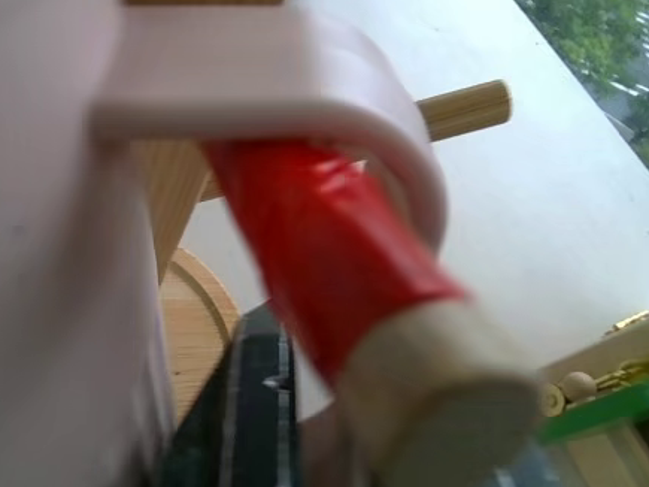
Operator: depth check: the spot at (369, 238) vs the spot at (536, 87), which is farther
Use a full sentence.
Robot: Of the pair the spot at (369, 238) and the spot at (536, 87), the one farther out is the spot at (536, 87).
Operator: From where this photo was taken, how far away is the spot at (376, 336)? Use a full sentence.
Robot: In this image, the depth of the spot at (376, 336) is roughly 2.0 in.
Operator: How far does the red-taped peg @ (333, 250) lie from the point of view of this shot? Use a full sentence.
Robot: The picture puts the red-taped peg @ (333, 250) at a depth of 2.1 in.
Operator: Guess how far the spot at (293, 420) is from the lens. Use a full sentence.
Robot: The spot at (293, 420) is at a depth of 2.7 in.
Operator: Where along the depth axis is the spot at (484, 36), counting from the camera? Use a full sentence.
Robot: The camera is separated from the spot at (484, 36) by 17.9 in.
Operator: Depth comparison between the spot at (243, 368) and the spot at (494, 36): which is farther? Use a full sentence.
Robot: For the spot at (243, 368) versus the spot at (494, 36), the deeper object is the spot at (494, 36).
Operator: How long would a straight line from the spot at (376, 336) to the spot at (293, 420) be? Use a full sentence.
Robot: The distance separating the spot at (376, 336) and the spot at (293, 420) is roughly 0.9 in.
